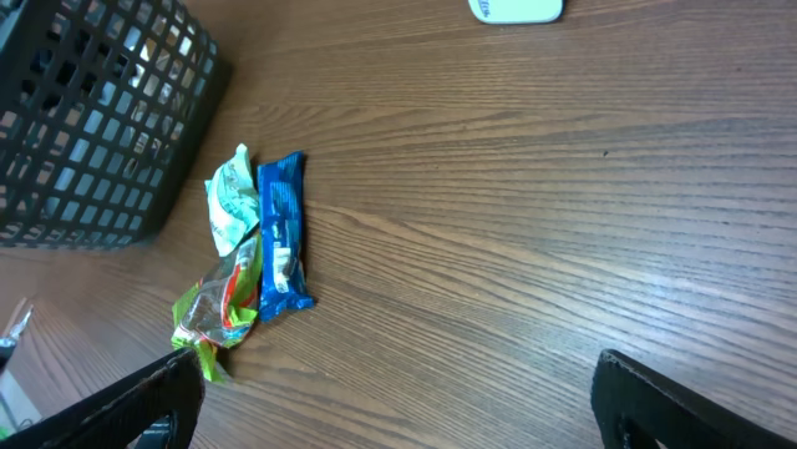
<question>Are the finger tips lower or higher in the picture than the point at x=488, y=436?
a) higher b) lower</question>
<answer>a</answer>
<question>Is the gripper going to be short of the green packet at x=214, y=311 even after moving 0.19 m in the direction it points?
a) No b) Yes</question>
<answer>b</answer>
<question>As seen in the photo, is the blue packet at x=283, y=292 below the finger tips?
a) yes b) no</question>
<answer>b</answer>
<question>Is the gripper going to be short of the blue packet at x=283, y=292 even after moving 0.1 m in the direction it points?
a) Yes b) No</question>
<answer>a</answer>
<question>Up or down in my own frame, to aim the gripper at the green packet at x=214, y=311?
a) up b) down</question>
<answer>b</answer>
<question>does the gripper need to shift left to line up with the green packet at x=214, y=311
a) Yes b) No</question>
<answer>a</answer>
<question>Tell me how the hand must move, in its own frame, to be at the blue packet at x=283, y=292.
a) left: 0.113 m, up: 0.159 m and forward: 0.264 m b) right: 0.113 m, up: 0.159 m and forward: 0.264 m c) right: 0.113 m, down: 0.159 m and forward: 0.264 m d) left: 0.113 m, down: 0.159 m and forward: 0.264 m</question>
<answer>d</answer>
